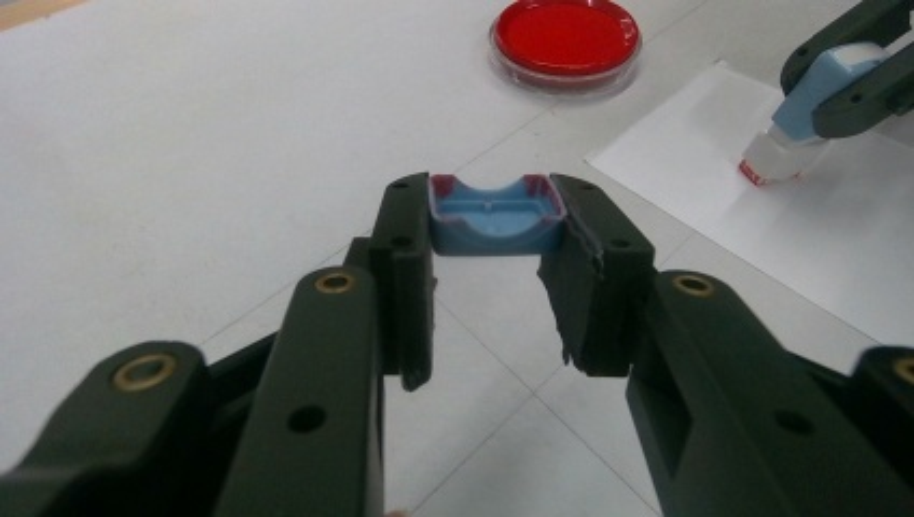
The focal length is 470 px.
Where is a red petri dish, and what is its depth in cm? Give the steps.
Pixel: (563, 39)
Edges: (492, 44), (639, 44)
Span in pixels = 639 − 492 = 147 px
Physical span ≈ 7.5 cm
Depth = focal length × physical span ÷ span in pixels = 470 × 7.5 ÷ 147 = 24.0 cm
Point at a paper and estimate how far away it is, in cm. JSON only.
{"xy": [820, 229], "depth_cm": 18.5}
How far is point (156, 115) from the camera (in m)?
0.239
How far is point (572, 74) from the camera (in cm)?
22.8
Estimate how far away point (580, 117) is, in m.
0.228
